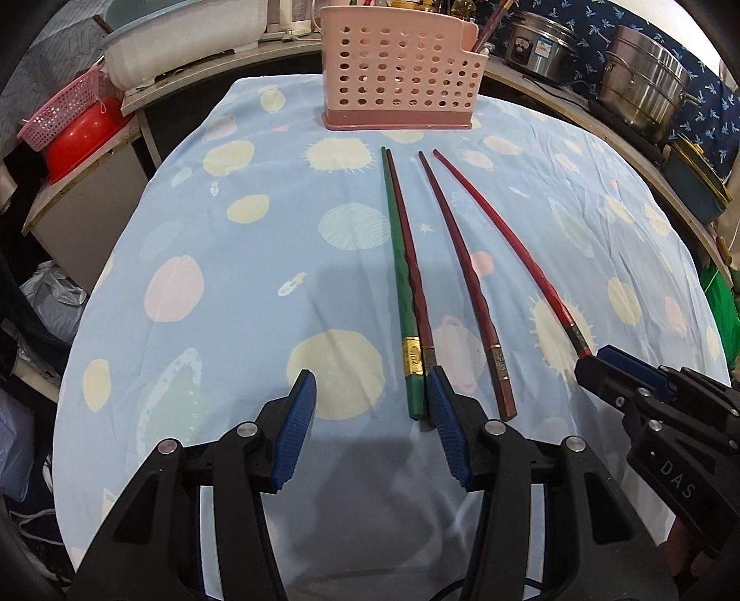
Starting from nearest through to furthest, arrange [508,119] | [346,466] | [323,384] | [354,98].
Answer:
1. [346,466]
2. [323,384]
3. [354,98]
4. [508,119]

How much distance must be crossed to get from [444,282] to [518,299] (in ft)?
0.163

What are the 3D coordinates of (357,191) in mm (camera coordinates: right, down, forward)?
(-10, -83, 207)

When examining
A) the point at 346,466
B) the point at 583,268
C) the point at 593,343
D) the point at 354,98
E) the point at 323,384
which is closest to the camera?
the point at 346,466

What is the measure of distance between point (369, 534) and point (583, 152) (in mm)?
516

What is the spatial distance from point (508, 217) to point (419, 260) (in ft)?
0.318

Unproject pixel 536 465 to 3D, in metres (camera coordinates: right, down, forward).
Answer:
(0.049, 0.049, 0.063)

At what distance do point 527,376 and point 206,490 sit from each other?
0.172 metres

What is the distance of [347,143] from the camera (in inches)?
9.74

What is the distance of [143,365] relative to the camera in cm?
12.0

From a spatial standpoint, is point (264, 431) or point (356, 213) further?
point (356, 213)

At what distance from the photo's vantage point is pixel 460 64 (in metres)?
0.219

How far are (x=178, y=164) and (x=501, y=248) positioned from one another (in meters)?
0.314

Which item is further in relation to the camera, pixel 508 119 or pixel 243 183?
pixel 508 119

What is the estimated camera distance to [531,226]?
202 mm

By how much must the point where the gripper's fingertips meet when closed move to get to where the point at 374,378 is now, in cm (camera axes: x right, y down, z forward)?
(0.2, 0.3, 0.2)

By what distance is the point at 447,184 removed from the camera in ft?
0.722

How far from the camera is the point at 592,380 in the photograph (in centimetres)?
11.3

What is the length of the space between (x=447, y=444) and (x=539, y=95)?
74.9cm

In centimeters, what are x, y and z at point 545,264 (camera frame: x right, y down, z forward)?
(12.9, -2.7, 18.1)

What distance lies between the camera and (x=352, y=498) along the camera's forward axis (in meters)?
0.100

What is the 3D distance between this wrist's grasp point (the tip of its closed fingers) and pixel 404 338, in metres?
0.026

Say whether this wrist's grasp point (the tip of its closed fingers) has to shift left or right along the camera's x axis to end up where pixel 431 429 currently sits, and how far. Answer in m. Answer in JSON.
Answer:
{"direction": "right", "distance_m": 0.028}

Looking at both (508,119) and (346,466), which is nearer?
(346,466)

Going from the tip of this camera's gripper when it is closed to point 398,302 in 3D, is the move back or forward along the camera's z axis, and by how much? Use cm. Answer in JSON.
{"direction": "forward", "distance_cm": 2.6}

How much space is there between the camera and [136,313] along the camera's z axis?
5.36 inches

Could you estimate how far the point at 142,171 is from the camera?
417 mm
